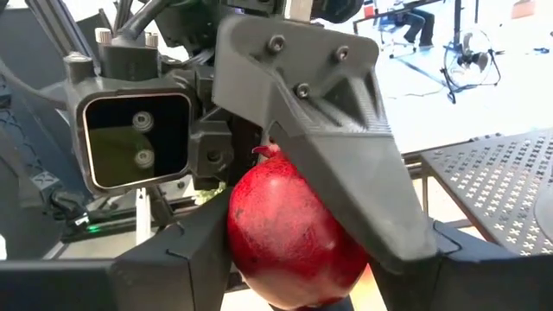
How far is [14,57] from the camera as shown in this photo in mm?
2194

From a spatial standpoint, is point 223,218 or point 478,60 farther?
point 478,60

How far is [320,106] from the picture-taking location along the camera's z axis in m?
0.085

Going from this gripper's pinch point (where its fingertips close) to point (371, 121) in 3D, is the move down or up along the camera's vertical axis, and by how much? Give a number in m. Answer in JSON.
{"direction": "up", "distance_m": 0.028}

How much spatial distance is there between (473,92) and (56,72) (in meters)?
3.833

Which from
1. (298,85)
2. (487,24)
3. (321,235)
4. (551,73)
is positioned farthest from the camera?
(487,24)

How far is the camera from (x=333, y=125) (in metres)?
0.075

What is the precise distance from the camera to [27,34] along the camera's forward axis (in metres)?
2.298

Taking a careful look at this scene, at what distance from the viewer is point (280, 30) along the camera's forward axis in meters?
0.088

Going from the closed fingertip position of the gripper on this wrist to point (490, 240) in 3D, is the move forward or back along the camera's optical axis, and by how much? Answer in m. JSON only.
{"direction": "forward", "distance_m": 0.146}

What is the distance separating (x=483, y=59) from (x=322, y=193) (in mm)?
3302

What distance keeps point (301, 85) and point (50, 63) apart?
312.0 centimetres

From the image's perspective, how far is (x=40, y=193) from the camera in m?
0.580

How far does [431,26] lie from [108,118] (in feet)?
13.650

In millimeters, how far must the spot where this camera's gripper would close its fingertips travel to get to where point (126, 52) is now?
90

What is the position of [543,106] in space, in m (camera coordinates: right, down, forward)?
(2.089, -0.362, 2.157)

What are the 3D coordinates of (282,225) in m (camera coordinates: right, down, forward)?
(0.002, 0.019, 0.072)

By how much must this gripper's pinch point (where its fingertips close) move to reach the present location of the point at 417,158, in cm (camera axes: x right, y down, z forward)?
(28.5, -0.8, 46.8)

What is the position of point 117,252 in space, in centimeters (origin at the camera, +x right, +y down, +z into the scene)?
(-33.5, 21.1, 59.3)

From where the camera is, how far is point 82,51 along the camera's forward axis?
18.41 inches

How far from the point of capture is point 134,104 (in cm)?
11.3

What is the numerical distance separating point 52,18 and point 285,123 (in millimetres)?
550

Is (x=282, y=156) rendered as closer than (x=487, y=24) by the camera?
Yes

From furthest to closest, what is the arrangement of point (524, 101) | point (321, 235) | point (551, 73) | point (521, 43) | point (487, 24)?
point (487, 24) > point (521, 43) > point (551, 73) > point (524, 101) > point (321, 235)

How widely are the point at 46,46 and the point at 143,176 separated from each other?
123.04 inches

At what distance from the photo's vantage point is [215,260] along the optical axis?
7.7cm
